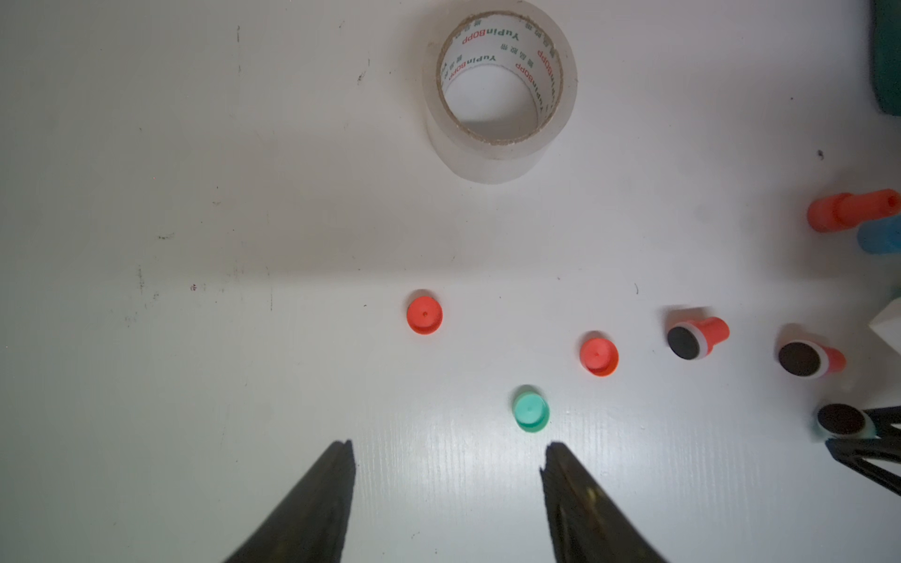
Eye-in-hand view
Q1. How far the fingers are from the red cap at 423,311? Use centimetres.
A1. That's about 14.2 centimetres.

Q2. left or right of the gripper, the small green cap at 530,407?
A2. Pretty sure it's right.

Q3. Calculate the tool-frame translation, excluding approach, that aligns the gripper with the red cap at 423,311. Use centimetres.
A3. The alignment correction needed for the red cap at 423,311 in the gripper frame is 1.9 centimetres to the left and 3.7 centimetres down.

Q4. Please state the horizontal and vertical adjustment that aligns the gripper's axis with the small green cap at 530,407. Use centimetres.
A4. You'd move 6.0 centimetres to the right and 9.6 centimetres down.

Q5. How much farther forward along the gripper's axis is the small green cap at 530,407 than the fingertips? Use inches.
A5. Still 4.2 inches.

